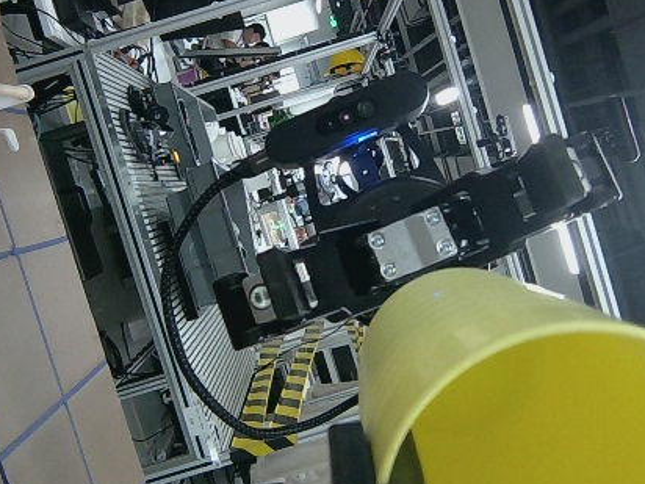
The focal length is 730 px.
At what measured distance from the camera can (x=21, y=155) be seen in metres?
1.231

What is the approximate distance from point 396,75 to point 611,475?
0.230 metres

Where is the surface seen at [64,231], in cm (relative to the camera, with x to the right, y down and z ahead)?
(-47.4, -2.0, 133.1)

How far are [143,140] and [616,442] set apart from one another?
205.0cm

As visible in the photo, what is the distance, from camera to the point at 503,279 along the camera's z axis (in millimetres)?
186

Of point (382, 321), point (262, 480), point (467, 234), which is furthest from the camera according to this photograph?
point (467, 234)

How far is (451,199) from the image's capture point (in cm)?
28.7

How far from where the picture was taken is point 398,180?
328 mm

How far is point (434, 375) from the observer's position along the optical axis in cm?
13.5

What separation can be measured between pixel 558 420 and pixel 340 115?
20.3cm

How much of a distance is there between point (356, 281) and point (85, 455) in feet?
3.304

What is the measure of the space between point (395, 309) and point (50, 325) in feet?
3.538

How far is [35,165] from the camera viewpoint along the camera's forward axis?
128.5 cm

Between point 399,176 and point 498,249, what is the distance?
0.069 meters

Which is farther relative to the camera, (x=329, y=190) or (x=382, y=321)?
(x=329, y=190)

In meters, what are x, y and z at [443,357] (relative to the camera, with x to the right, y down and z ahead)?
(0.023, 0.022, 0.140)

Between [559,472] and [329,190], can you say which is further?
[329,190]

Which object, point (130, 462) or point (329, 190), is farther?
point (130, 462)

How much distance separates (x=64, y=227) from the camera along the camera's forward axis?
1337mm

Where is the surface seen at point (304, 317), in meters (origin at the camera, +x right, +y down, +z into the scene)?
(-0.007, 0.028, 0.270)

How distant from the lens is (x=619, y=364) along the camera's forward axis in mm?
175

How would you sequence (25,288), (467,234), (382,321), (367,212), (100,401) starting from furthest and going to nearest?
1. (100,401)
2. (25,288)
3. (367,212)
4. (467,234)
5. (382,321)

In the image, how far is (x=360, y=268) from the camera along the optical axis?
283 millimetres
